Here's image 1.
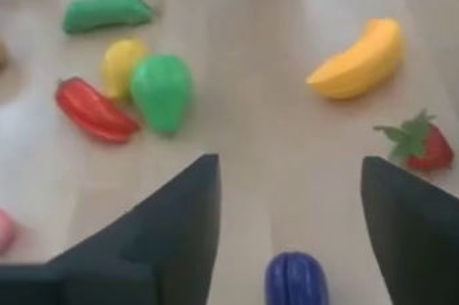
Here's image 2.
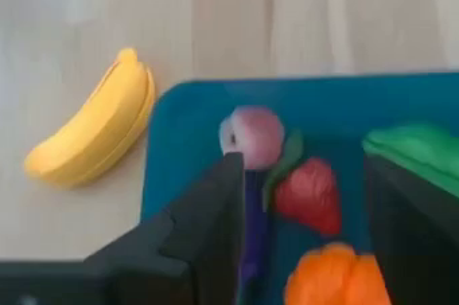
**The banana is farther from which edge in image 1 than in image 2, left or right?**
Left.

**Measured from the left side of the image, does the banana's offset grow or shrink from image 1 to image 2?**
Shrink.

